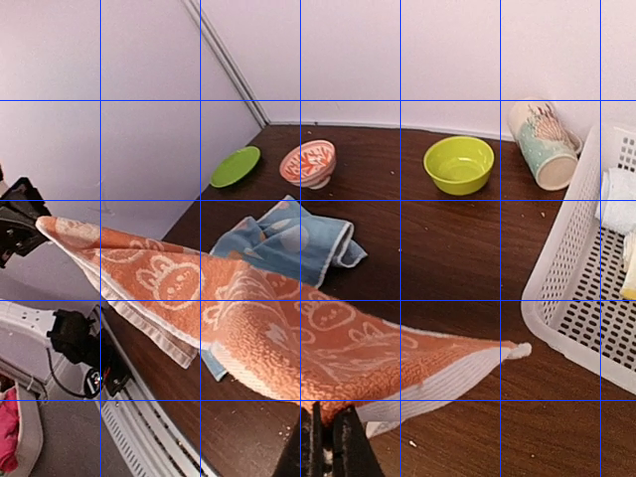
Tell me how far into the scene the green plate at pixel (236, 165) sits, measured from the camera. 85 centimeters
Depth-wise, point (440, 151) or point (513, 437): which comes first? point (513, 437)
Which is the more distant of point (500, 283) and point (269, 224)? point (269, 224)
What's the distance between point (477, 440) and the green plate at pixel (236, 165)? 79 centimeters
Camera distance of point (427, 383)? 10 centimeters
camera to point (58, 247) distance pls 64 centimeters
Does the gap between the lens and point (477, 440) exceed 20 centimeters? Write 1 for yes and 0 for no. 1
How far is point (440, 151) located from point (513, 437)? 44 centimeters
